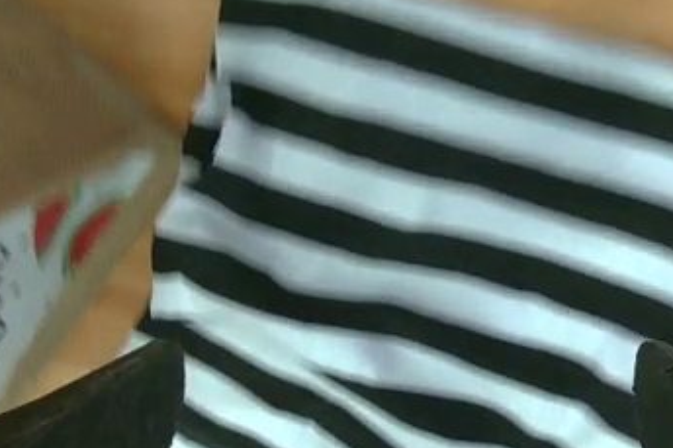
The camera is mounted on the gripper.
Input: Could you estimate how far the black-and-white striped cloth at 441,208 is from the fingertips of the gripper (meters)?
Output: 0.16 meters
